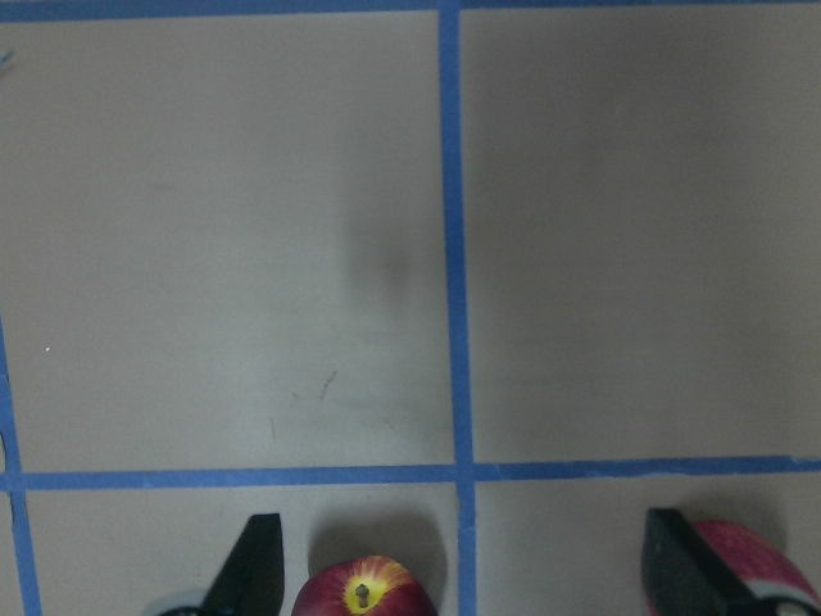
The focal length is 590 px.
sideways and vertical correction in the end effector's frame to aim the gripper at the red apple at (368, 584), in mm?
Move the gripper 35 millimetres left and 89 millimetres down.
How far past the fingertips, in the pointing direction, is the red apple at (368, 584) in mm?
Approx. 118 millimetres.
